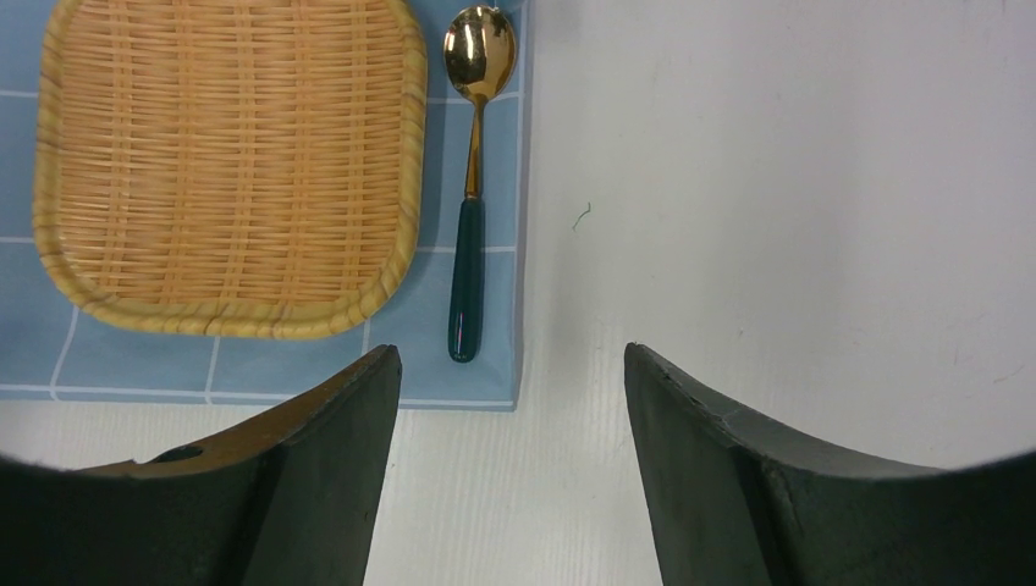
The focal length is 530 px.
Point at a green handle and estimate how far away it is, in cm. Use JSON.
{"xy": [466, 298], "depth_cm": 27.4}
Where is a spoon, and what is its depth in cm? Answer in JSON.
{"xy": [480, 51], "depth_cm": 26.6}
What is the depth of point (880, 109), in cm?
28.2
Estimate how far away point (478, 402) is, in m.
0.28
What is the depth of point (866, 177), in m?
0.28
